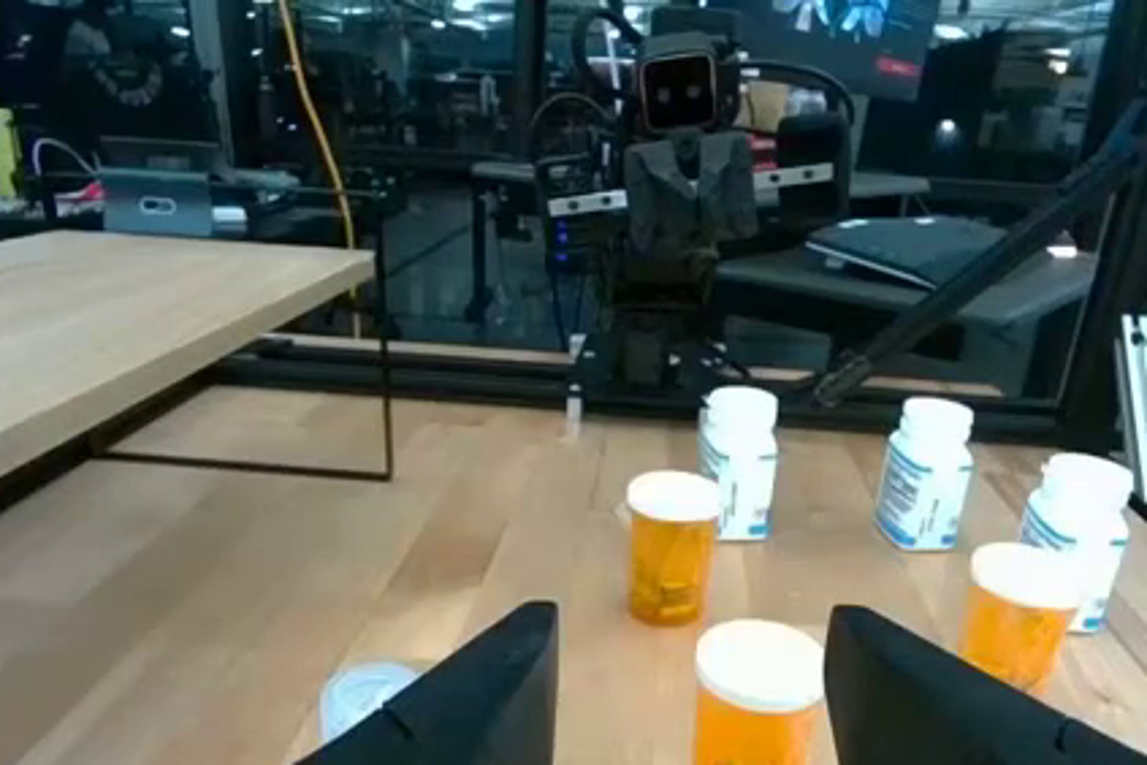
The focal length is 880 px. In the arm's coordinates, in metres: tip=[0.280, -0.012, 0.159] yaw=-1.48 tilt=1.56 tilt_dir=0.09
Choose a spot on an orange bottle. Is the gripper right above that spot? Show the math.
Orange bottle: pixel (752, 731)
Spot straight below the gripper: below the image
Offset right in the image ≈ 0.045 m
Offset up in the image ≈ 0.149 m
Image right, in the arm's axes = (cos(yaw), sin(yaw)) = (cos(-1.48), sin(-1.48)) = (0.091, -0.996)
Image up, in the arm's axes = (-sin(yaw), cos(yaw)) = (0.996, 0.091)
Move = offset right × image right + offset up × image up = 0.045 × (0.091, -0.996) + 0.149 × (0.996, 0.091) = (0.152, -0.031) m
Target = tip + move = (0.280, -0.012) + (0.152, -0.031) = (0.432, -0.043) m
Distance to move = √(0.152² + (-0.031)²) = 0.155 m
Lined up (within 0.02 m)? 0.155 ≥ 0.02, so no
